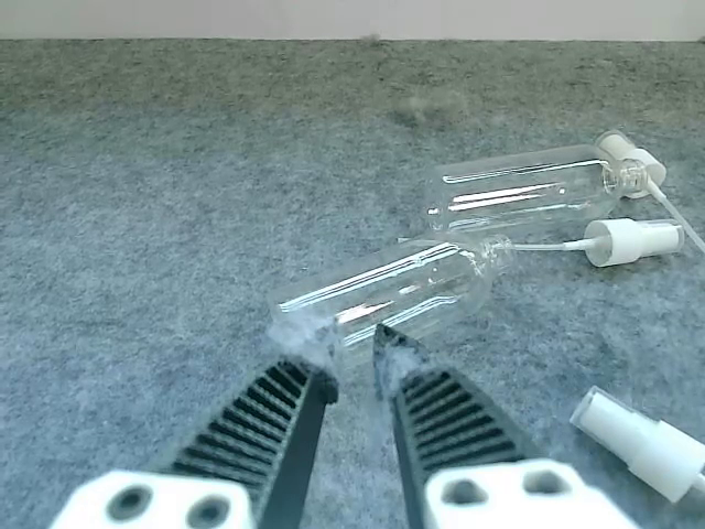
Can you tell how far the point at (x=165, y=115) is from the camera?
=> about 358 mm
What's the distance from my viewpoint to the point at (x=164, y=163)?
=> about 321 mm
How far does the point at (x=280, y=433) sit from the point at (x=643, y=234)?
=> about 217 mm
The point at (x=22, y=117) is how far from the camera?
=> about 363 mm
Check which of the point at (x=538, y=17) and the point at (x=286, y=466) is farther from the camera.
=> the point at (x=538, y=17)
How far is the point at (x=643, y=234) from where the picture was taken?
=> about 240 mm
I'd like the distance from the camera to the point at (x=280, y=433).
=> about 95 mm
